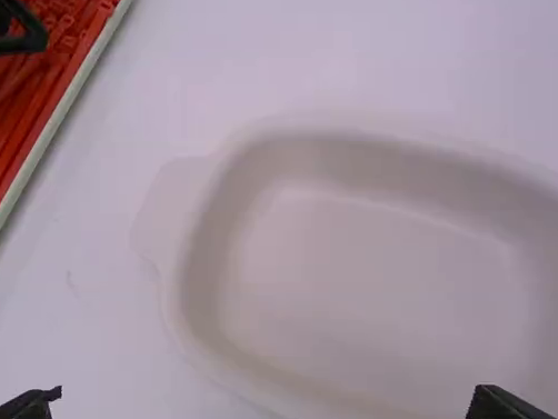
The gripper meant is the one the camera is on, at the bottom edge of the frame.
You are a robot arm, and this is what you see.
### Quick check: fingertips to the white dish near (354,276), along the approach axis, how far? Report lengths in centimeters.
13.6

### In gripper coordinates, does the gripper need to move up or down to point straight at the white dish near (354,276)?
down

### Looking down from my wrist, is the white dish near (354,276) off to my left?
No.

